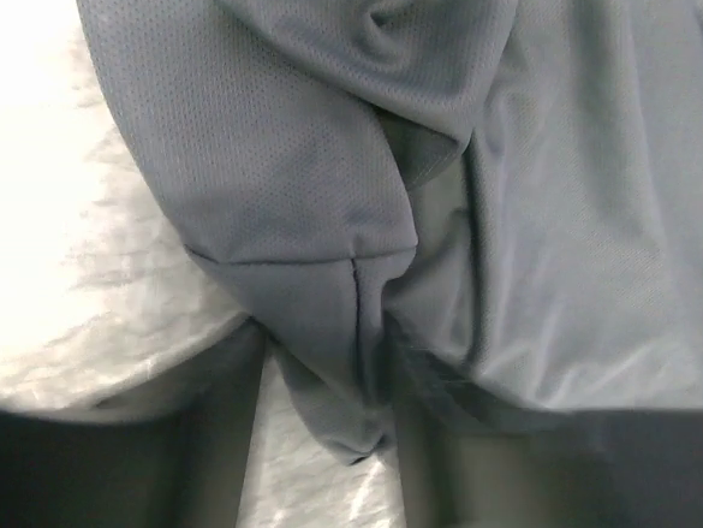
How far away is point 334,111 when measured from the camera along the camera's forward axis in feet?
0.397

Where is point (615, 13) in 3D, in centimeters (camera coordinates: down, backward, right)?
(-7.6, -14.1, 8.0)

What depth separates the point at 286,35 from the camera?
0.353ft

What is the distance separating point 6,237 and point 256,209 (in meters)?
0.064

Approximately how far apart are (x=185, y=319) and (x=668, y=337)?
0.200 meters

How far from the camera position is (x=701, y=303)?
0.207 metres

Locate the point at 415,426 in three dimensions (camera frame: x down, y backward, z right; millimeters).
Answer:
(23, -65, 9)

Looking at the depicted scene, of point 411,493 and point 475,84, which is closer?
point 411,493

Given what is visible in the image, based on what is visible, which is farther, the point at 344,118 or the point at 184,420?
the point at 344,118

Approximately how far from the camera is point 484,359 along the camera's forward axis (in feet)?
0.569

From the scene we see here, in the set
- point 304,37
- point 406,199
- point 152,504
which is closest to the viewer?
point 152,504

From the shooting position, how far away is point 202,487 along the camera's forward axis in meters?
0.074

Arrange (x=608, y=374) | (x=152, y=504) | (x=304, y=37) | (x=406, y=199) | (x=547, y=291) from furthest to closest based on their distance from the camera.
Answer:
(x=608, y=374), (x=547, y=291), (x=406, y=199), (x=304, y=37), (x=152, y=504)

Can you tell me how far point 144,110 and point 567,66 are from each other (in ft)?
0.416

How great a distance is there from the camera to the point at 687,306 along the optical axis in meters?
0.203

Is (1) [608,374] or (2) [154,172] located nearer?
(2) [154,172]

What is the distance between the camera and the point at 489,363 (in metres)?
0.176

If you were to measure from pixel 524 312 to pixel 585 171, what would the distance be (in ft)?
0.180

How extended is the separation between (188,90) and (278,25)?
0.026m

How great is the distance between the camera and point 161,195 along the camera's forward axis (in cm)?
11.7

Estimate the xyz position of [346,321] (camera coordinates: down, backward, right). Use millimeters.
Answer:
(16, -135, -1)

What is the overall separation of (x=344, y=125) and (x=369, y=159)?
11mm

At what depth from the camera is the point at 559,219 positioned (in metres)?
0.170
